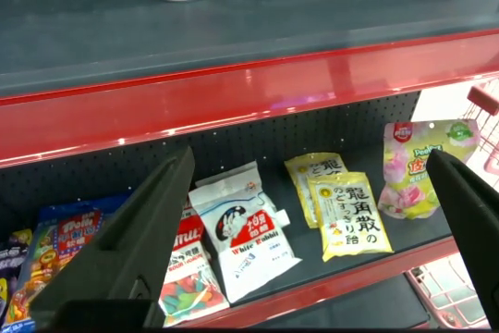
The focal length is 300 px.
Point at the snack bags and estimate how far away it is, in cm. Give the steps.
Pixel: (350, 213)
Opposite edges: (318, 220), (377, 209)
Size in the image = √((377 − 318)² + (220 − 209)²) = 60 px
Physical size ≈ 12.0 cm
Depth = focal length × physical size ÷ size in the image = 300 × 12.0 ÷ 60 = 60.0 cm
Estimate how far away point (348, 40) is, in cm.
21.9
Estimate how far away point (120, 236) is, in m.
0.085
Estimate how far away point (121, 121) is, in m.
0.190
